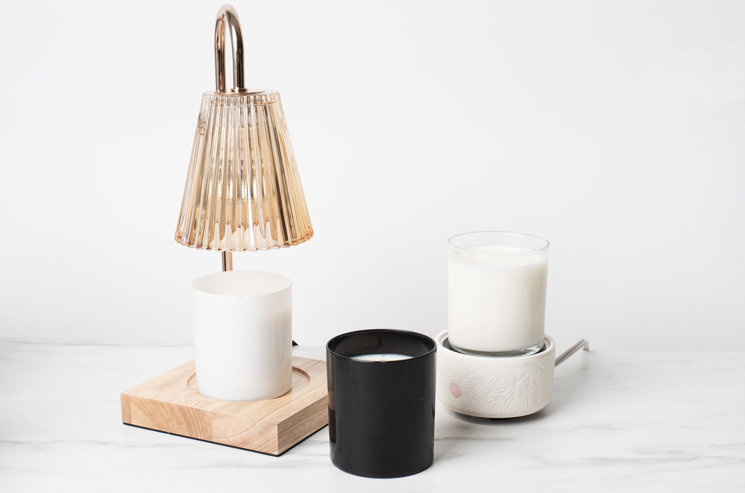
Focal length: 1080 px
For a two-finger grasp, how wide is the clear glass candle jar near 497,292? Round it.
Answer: ~8 centimetres
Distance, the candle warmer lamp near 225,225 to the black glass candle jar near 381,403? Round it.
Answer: ~19 centimetres
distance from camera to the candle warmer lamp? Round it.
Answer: ~82 centimetres
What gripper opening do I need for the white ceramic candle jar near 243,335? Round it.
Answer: ~7 centimetres
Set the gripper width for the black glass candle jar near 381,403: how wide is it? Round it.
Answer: ~7 centimetres
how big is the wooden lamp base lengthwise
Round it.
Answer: ~16 centimetres
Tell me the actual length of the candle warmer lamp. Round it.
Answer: ~34 centimetres
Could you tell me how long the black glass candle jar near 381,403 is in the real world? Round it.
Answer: ~10 centimetres
